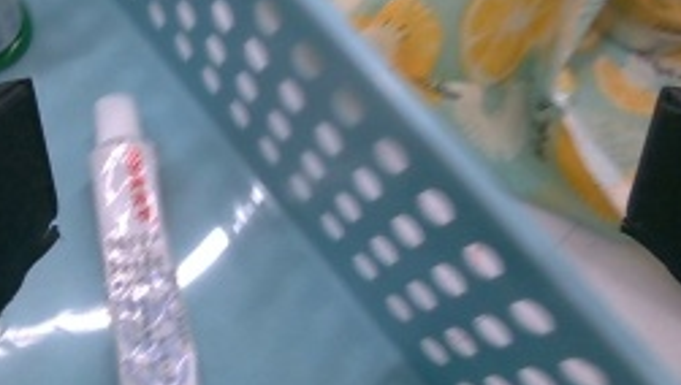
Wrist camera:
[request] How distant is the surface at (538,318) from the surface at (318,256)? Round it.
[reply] Around 8 cm.
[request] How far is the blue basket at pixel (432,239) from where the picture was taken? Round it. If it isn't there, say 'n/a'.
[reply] Its depth is about 14 cm.
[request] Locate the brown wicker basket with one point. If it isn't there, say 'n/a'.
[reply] n/a
